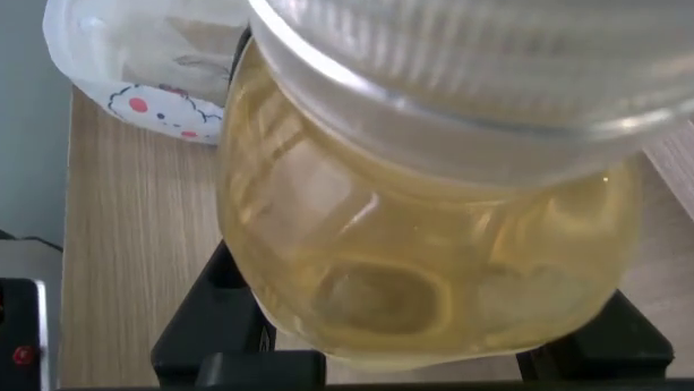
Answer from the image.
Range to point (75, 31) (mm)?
290 millimeters
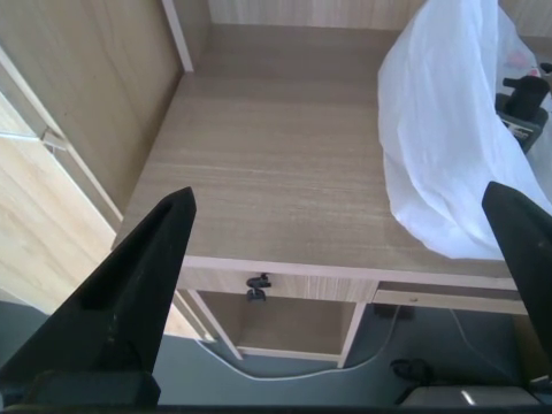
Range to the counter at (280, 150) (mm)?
503 millimeters
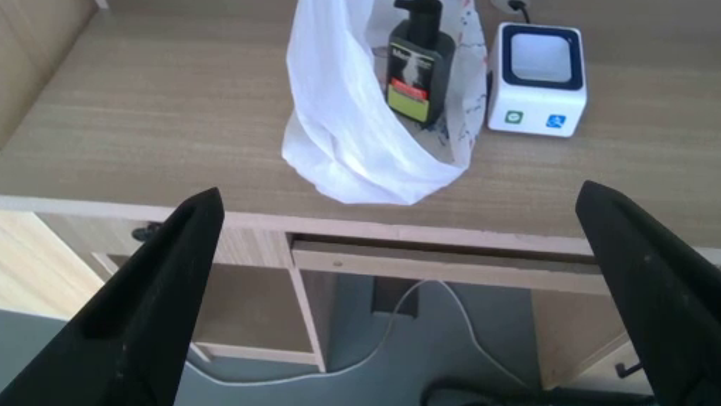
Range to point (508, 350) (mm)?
1073 millimeters
